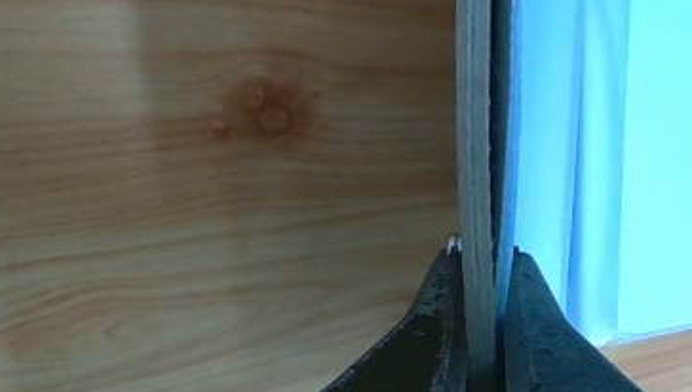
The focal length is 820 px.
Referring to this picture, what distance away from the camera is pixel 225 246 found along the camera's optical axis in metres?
0.147

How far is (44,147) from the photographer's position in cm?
13.2

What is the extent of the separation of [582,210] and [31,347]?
10.0cm

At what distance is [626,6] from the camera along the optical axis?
152mm

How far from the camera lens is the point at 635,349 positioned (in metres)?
0.195

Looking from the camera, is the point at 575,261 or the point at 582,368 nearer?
the point at 582,368

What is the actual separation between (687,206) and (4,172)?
12.6 centimetres

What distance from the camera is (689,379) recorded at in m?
0.206

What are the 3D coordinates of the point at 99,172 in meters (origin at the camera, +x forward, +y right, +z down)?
(0.136, -0.037, -0.004)

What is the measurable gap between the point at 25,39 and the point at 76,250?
0.033m

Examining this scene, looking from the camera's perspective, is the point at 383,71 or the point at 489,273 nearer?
the point at 489,273

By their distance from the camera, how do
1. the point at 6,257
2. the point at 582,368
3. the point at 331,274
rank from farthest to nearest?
the point at 331,274 → the point at 6,257 → the point at 582,368

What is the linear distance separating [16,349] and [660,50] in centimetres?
12.5

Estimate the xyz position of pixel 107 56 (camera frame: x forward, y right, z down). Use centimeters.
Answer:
(13.1, -3.5, -2.1)

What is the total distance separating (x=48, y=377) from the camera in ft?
0.470

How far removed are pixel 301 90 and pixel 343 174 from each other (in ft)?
0.057

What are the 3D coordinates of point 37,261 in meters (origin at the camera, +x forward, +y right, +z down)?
(0.137, -0.046, 0.010)

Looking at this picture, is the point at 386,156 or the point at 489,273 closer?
the point at 489,273

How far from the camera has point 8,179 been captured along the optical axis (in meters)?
0.132

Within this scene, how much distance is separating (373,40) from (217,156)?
33mm

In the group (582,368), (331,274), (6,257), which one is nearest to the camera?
(582,368)

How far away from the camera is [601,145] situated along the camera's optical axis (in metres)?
0.157

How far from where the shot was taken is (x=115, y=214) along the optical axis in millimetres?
139
